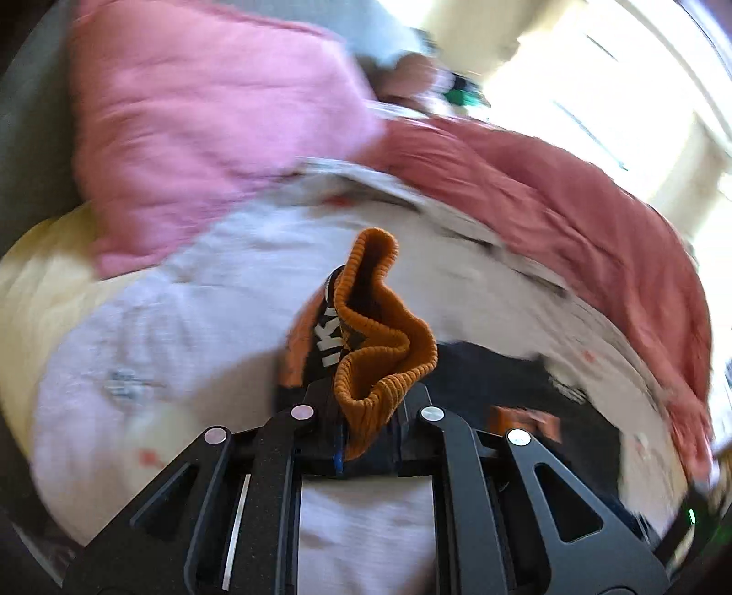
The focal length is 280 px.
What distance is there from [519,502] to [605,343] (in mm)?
757

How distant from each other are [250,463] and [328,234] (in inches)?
13.60

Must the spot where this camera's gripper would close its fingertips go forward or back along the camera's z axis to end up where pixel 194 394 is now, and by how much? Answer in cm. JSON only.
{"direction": "forward", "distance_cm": 4.8}

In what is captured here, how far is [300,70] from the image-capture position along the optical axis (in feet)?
1.33

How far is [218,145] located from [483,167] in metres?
0.55

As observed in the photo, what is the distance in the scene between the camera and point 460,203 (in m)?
0.57

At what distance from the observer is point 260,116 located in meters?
0.35

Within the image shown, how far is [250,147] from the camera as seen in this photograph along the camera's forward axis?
0.34m

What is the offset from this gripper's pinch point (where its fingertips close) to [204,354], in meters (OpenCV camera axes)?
(-0.135, 0.017, 0.075)

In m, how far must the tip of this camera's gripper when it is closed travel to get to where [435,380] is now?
0.17

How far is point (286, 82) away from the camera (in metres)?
0.39

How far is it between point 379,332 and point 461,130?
0.82 m

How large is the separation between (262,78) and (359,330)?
0.46m

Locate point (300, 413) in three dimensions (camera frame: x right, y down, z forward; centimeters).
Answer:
(-1.9, 3.5, 7.4)

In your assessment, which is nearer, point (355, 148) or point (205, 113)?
point (205, 113)

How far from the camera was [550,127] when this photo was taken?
1.81 meters

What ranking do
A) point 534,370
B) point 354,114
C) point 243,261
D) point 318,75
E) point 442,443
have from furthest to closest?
point 354,114
point 318,75
point 534,370
point 243,261
point 442,443

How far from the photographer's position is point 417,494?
0.19 metres

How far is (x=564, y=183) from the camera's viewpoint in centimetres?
53.9

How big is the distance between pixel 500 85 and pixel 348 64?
221.7 cm

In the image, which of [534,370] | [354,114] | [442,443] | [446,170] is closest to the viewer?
[442,443]

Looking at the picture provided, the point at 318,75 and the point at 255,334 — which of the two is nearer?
the point at 255,334

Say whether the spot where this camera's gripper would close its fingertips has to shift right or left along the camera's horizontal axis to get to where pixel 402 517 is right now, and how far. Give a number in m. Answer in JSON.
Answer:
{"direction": "right", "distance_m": 0.030}

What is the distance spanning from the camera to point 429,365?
80mm

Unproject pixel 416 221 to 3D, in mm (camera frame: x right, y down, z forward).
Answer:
(88, -122, 473)

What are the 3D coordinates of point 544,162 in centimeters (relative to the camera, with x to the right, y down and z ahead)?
(44.7, -32.6, 54.9)

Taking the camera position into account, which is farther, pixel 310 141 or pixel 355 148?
pixel 355 148
